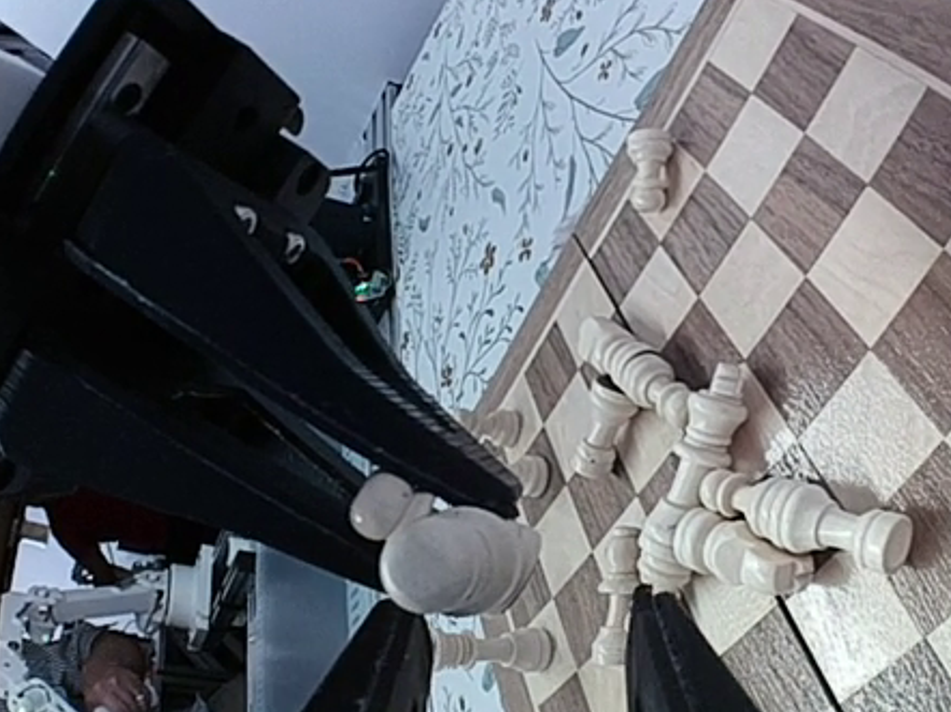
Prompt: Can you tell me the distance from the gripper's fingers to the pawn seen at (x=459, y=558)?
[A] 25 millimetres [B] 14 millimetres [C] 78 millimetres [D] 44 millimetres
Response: B

